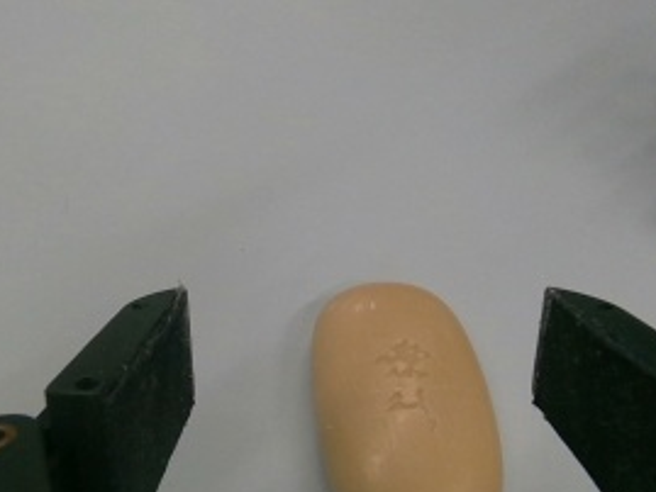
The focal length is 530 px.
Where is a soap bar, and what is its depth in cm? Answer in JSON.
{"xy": [406, 420], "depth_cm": 16.1}
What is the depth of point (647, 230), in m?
0.25
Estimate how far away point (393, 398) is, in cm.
16.5
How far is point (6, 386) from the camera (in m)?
0.18
